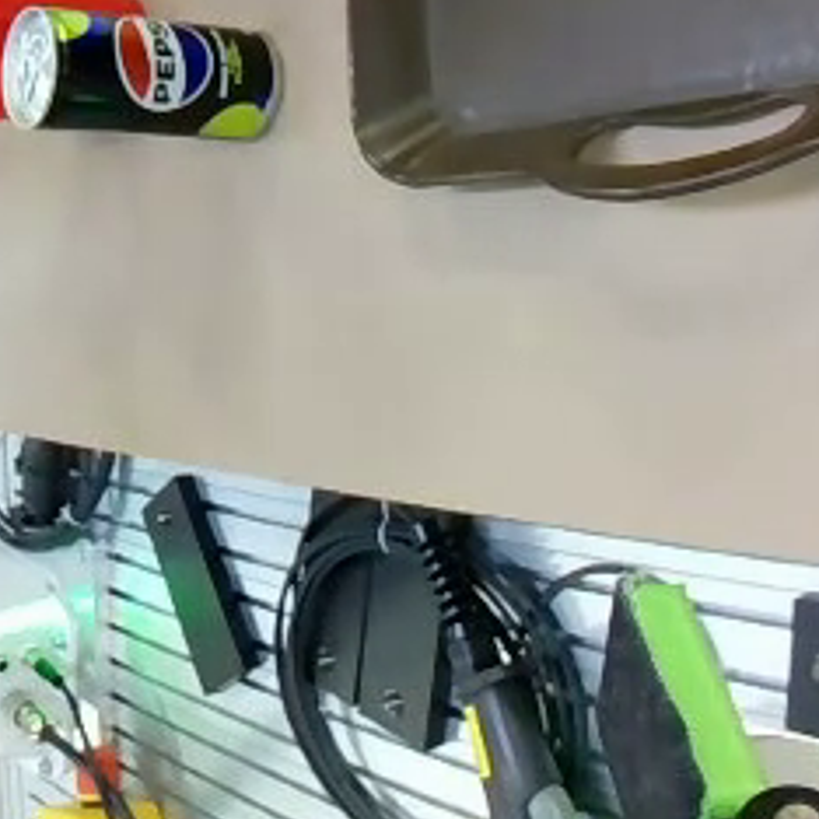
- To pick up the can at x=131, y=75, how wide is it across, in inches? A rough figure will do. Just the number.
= 2
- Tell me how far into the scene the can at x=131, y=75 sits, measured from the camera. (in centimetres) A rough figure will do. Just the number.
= 52
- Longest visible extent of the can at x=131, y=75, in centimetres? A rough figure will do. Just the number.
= 12
